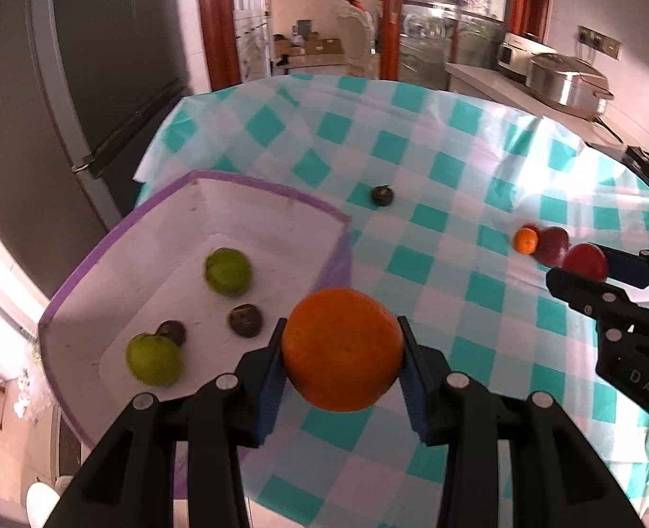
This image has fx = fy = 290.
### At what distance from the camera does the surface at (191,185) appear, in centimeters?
approx. 36.3 cm

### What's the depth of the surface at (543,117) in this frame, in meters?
approx. 0.366 m

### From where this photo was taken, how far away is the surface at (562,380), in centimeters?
approx. 25.3 cm

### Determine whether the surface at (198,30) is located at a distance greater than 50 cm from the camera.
yes

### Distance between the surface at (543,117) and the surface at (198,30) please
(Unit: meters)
approx. 1.188 m

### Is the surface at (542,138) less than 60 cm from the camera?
yes

